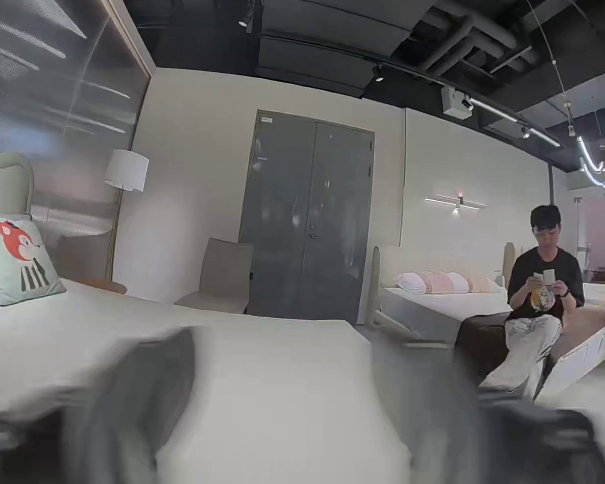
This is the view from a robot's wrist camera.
> am i right that pixel <358, 305> is further from camera than pixel <380, 38>
Yes
> depth of pixel <292, 421>
(Unit: m) A rough figure will do.
Approx. 0.6 meters
> Find the depth of pixel <181, 75>. (Unit: m) A rough figure will do.
Approx. 2.7 meters
> From the camera's point of view, is pixel <481, 219> more than 1 meter away?
Yes
